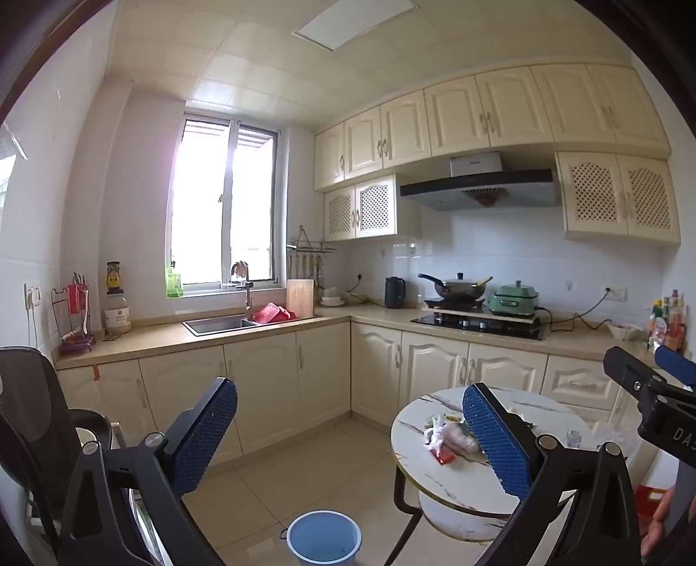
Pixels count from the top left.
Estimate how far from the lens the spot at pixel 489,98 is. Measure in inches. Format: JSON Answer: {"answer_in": 42.6}
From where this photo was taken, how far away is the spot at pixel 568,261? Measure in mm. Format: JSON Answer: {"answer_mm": 1264}
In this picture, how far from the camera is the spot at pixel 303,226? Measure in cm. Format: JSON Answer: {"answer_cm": 218.8}
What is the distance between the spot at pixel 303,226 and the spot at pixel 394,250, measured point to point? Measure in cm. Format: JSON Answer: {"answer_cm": 74.8}
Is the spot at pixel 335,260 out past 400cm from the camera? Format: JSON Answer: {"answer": false}
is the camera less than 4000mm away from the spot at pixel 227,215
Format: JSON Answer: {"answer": true}
